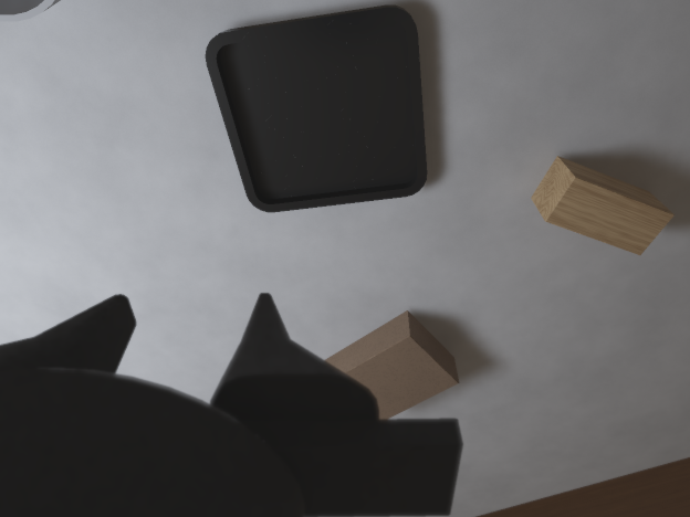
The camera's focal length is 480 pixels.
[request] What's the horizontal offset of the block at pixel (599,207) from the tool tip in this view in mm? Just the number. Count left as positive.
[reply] -212
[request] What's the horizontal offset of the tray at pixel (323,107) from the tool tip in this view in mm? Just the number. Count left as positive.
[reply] -17
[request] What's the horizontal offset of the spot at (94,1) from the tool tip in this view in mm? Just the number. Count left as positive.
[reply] 125
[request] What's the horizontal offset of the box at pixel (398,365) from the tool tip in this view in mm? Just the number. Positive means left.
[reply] -76
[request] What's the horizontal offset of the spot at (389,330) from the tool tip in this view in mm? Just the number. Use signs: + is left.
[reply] -69
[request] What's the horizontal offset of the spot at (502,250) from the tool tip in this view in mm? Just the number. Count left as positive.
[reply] -163
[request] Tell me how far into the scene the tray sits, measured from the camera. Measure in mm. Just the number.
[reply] 336
